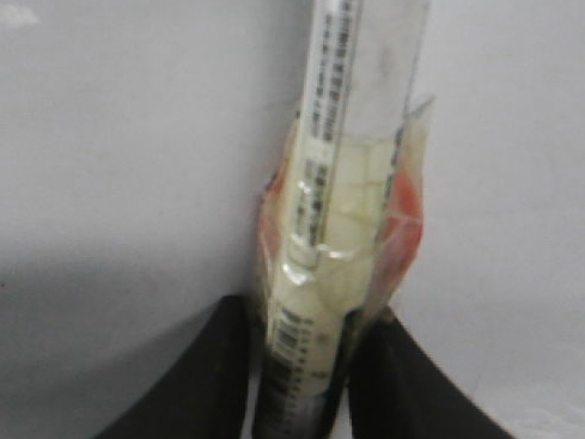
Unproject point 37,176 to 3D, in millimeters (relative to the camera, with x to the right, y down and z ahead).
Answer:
(-46, -8, 109)

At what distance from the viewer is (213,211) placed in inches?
4.41

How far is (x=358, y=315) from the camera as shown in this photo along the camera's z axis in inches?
3.56

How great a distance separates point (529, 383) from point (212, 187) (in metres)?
0.08

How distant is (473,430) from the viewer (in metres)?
0.07

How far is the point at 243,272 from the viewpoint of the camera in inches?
4.62

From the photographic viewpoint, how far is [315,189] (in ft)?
0.27

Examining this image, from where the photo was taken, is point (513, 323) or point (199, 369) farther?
point (513, 323)

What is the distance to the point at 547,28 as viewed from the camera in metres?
0.10

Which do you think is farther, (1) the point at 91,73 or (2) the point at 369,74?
(1) the point at 91,73

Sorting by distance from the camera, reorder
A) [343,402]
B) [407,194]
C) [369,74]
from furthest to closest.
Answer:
[343,402], [407,194], [369,74]

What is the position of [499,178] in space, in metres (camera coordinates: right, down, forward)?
(0.039, -0.008, 0.111)

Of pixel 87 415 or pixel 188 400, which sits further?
pixel 87 415

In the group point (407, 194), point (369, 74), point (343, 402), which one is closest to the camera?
point (369, 74)

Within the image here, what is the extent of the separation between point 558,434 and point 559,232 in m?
0.05

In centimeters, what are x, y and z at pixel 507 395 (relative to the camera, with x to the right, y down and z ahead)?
(4.6, 3.8, 13.1)

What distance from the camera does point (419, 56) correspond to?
101mm

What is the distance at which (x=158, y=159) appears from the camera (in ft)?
0.35

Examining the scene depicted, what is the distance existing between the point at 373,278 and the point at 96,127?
0.183ft

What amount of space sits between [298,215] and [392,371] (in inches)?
1.06

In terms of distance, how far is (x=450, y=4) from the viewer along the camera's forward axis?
9.8 centimetres
